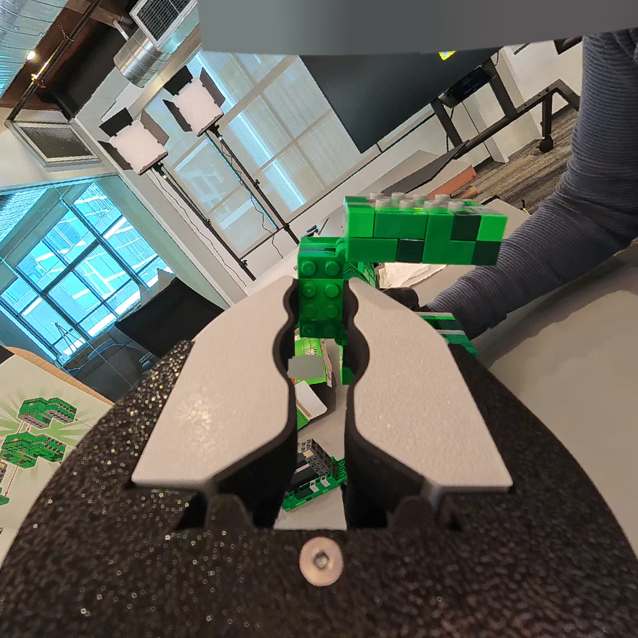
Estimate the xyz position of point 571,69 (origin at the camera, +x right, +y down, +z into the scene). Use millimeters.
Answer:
(2215, -2201, 3141)

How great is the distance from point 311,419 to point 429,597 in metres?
0.557

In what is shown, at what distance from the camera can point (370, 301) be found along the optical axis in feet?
0.365

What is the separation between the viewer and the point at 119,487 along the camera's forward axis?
0.207 ft

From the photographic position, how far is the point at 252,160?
167.98 inches

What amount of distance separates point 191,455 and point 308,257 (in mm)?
72

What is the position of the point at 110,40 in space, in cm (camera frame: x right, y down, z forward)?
(-208.1, -279.9, 354.3)

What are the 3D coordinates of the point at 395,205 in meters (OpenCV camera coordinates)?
(0.025, -0.037, 0.117)

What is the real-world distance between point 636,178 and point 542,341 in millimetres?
183

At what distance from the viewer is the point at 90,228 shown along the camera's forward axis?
490.8 centimetres

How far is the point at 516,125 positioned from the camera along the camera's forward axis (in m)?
3.434

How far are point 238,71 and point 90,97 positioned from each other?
1561 mm

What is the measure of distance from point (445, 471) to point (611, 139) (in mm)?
424

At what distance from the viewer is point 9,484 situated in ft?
1.193

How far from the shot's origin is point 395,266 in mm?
854

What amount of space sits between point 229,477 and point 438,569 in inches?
1.40

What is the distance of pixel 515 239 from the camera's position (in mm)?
433

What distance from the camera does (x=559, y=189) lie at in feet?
1.415
